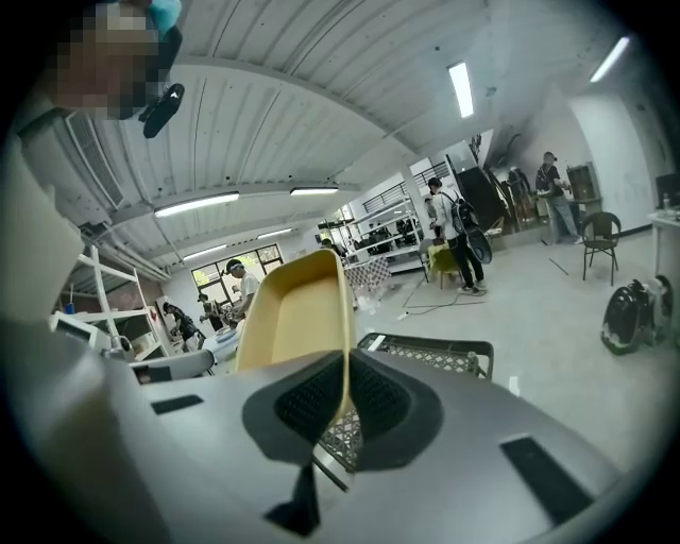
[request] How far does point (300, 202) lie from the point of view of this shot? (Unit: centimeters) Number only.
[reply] 414.2
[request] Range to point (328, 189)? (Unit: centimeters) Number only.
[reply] 325.9
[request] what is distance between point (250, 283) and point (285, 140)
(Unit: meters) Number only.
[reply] 1.963
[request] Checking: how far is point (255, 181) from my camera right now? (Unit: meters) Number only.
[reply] 2.396
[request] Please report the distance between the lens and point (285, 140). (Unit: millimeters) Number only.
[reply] 1792
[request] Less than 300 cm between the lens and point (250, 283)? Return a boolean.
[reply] true
